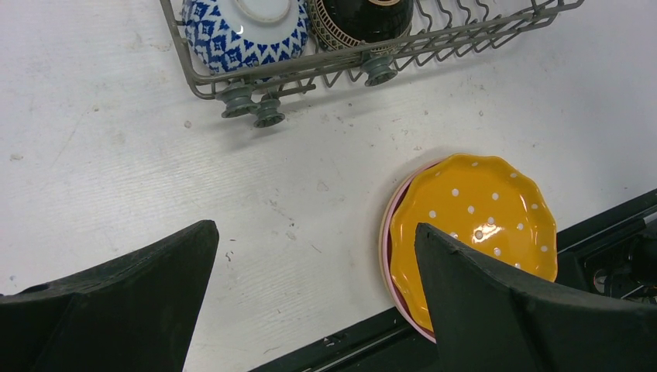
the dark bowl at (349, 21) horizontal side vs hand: right
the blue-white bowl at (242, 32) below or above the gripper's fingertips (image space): above
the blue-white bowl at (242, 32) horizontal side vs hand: left
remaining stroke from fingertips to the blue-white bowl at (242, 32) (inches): 7.5
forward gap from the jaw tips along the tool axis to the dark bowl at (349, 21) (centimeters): 23.2
